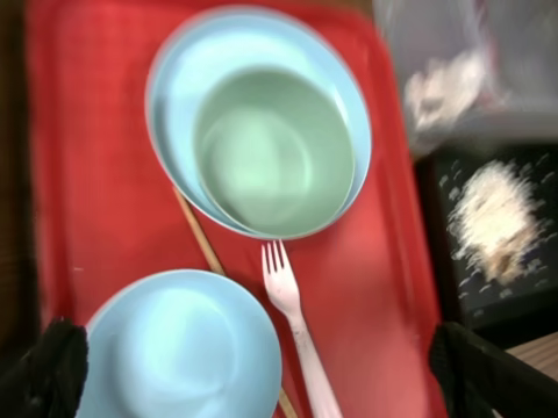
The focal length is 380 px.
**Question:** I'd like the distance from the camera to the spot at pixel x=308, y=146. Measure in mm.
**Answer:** 314mm

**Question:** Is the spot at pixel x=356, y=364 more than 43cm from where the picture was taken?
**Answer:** No

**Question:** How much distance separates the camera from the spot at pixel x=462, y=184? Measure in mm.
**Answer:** 392mm

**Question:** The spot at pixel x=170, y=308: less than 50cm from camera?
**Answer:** Yes

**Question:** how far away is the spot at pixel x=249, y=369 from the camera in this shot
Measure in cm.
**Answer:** 24.7cm

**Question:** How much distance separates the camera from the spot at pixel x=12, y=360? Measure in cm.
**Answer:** 6.8cm

